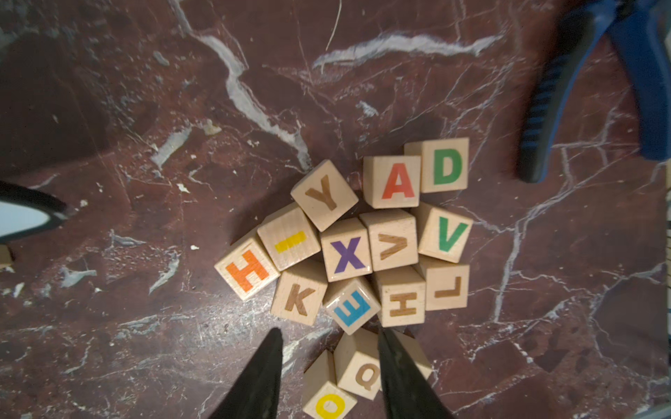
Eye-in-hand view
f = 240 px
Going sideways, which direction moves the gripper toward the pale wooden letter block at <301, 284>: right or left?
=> left
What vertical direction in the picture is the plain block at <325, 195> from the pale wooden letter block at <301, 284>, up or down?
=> up
